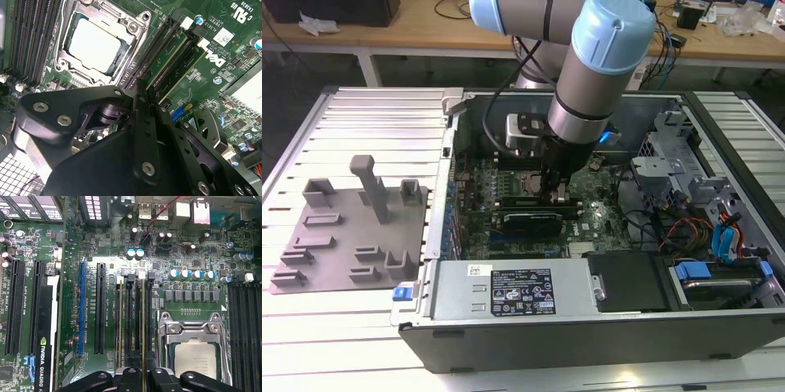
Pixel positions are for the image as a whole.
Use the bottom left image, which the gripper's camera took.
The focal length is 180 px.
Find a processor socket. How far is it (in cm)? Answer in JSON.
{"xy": [195, 353], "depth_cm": 18.0}
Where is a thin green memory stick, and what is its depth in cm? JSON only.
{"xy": [144, 328], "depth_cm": 16.8}
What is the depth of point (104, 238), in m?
0.192
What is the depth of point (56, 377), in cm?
10.6
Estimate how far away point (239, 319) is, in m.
0.195
